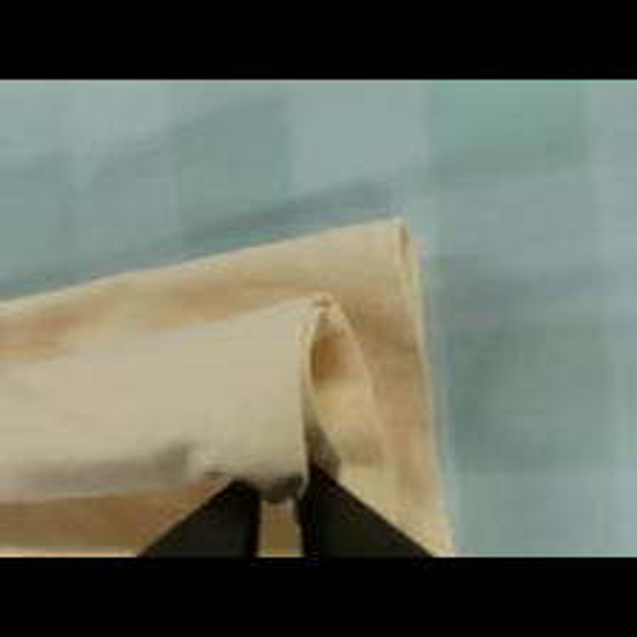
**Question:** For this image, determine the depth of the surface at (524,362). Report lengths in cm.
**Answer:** 17.2cm

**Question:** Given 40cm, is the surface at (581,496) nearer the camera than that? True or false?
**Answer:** true

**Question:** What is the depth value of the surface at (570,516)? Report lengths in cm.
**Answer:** 16.9cm

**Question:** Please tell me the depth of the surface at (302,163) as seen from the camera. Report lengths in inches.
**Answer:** 7.7in

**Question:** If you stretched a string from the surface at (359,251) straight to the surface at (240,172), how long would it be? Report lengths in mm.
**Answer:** 50mm

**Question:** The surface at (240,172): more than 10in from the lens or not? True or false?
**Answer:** false

